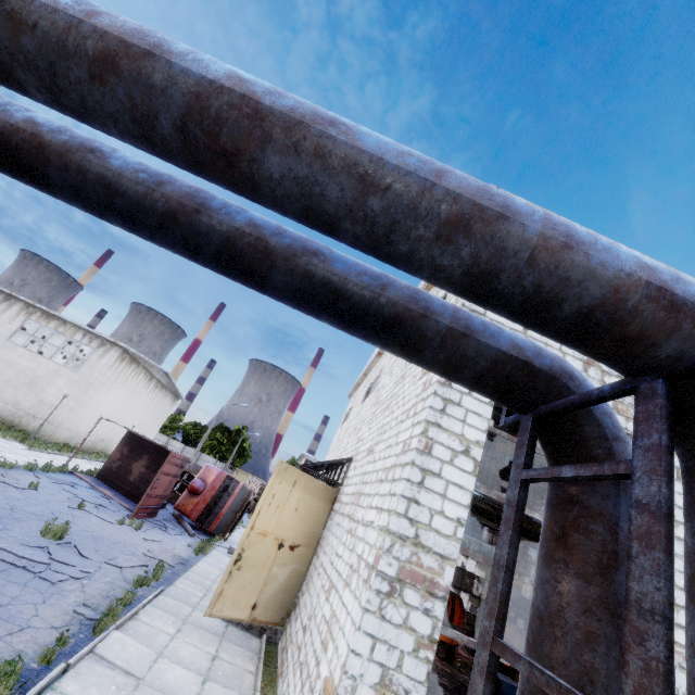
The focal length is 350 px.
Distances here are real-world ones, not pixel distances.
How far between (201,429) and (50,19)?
65.8 metres

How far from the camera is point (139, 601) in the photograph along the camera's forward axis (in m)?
8.49

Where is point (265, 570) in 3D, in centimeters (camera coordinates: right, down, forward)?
(-221, 601, 935)

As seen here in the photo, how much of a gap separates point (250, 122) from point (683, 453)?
2771mm

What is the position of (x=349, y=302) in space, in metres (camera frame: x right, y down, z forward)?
(0.01, -0.34, 2.61)

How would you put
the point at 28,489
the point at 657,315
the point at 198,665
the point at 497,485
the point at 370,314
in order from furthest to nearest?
the point at 497,485, the point at 28,489, the point at 198,665, the point at 370,314, the point at 657,315

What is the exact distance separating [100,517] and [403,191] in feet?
54.8

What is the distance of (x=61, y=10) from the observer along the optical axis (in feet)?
5.49

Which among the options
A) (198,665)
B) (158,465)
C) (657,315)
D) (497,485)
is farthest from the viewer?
(497,485)

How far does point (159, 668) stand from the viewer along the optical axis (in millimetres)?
6383

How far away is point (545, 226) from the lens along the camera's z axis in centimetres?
168

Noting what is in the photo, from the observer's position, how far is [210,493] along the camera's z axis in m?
18.9

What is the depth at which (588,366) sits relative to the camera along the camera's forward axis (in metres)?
6.90

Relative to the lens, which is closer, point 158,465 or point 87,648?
point 87,648

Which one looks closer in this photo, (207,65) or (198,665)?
(207,65)

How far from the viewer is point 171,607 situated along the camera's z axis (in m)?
8.91

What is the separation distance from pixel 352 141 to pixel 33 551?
38.9 ft

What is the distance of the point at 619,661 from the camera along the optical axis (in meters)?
1.95

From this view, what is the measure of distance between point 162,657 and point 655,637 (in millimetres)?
8734

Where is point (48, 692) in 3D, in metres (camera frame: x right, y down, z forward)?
(-4.15, 4.79, 4.82)

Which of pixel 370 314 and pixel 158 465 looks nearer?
pixel 370 314

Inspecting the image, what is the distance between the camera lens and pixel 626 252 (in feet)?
5.66

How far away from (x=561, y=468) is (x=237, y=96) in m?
2.73
